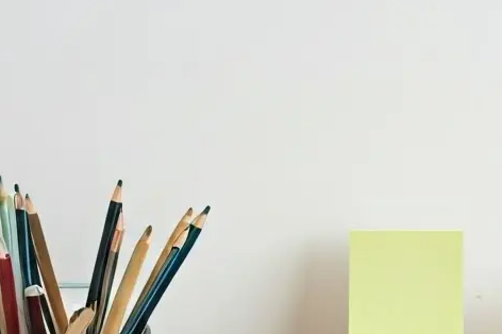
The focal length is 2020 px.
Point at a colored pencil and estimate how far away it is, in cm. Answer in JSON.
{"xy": [104, 247], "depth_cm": 106.4}
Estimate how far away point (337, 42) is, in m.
1.145
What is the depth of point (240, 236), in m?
1.181
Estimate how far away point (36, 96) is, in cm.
114.6
